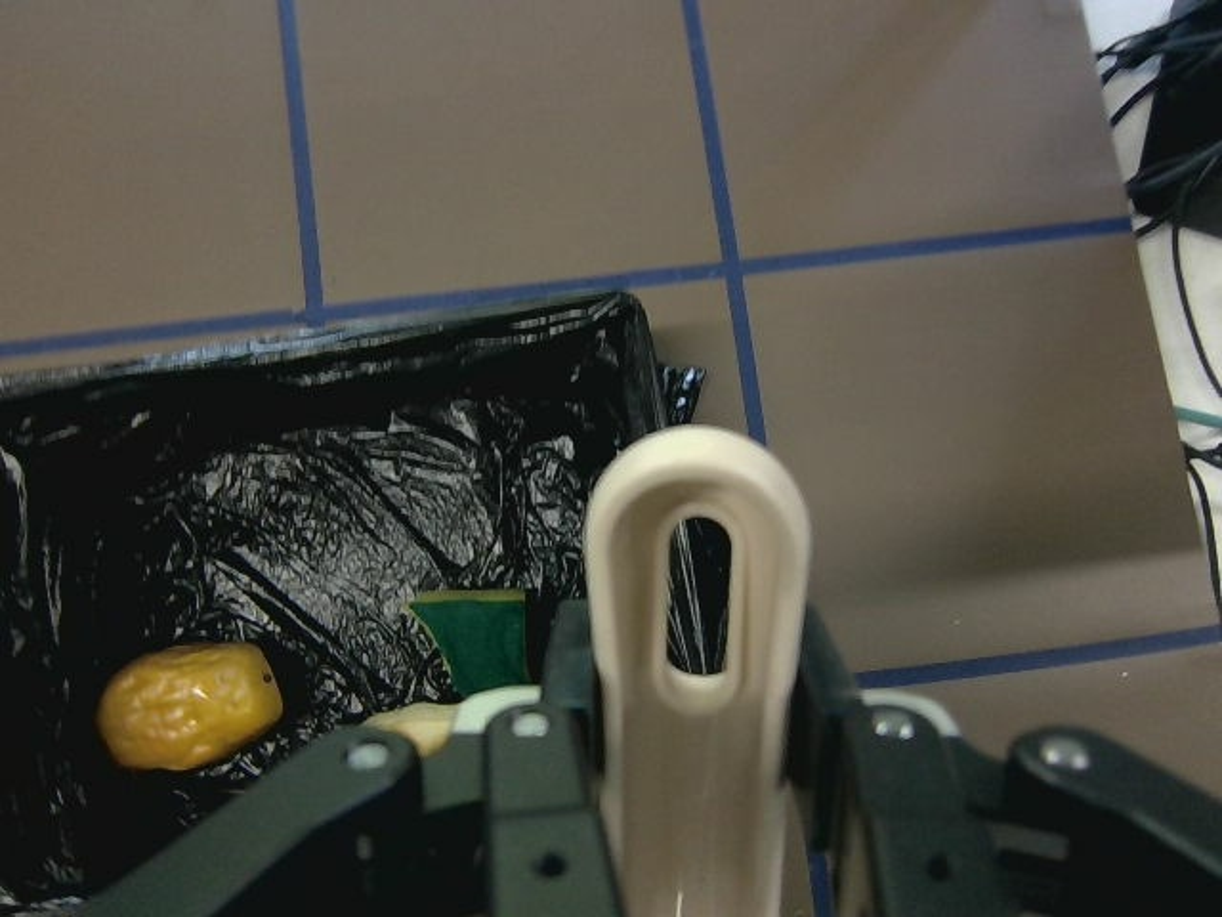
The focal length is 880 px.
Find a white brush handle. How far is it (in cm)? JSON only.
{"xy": [694, 782], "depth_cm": 14.8}
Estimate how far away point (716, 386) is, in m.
0.497
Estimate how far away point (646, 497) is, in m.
0.127
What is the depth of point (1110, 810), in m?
0.094
